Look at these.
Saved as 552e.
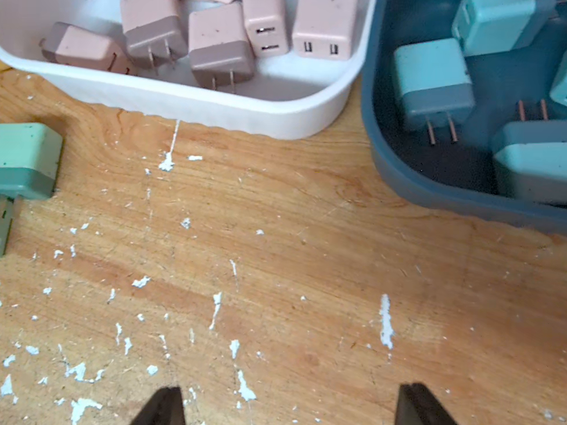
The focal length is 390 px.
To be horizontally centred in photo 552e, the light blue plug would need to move left.
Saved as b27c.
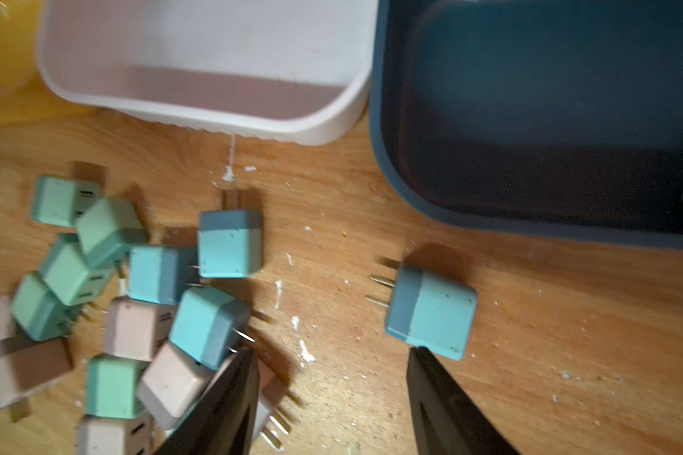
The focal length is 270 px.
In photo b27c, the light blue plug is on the left.
